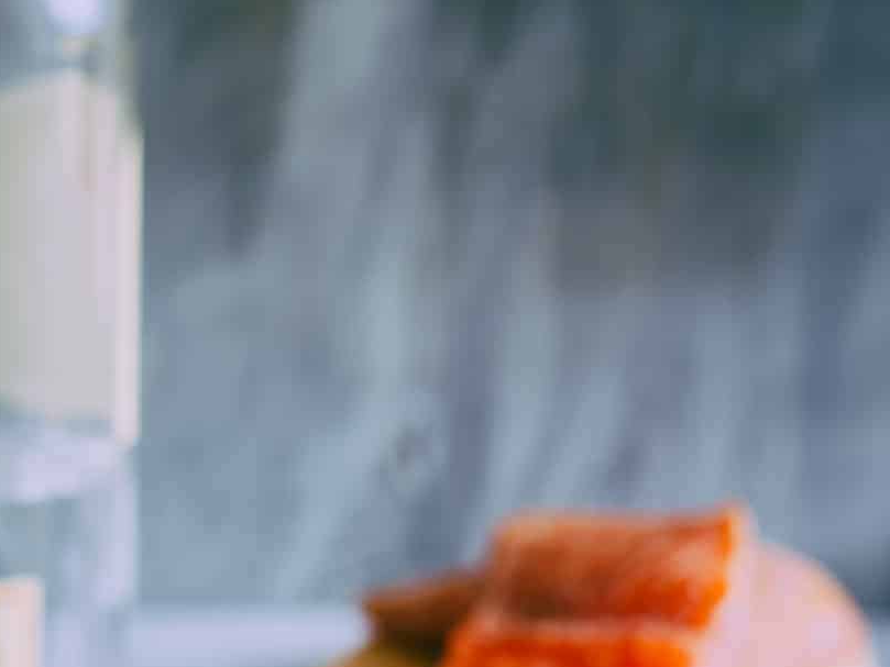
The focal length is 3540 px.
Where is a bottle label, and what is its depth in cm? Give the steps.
Position in the image: (57, 249)
Edge pixels: (42, 76), (69, 419)
Size in pixels = √((69 − 42)² + (419 − 76)²) = 344 px
Real size ≈ 8.1 cm
Depth = focal length × real size ÷ size in pixels = 3540 × 8.1 ÷ 344 = 83.4 cm
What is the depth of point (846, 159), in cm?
103.1
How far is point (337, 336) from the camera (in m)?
1.044
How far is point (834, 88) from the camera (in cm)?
102.3
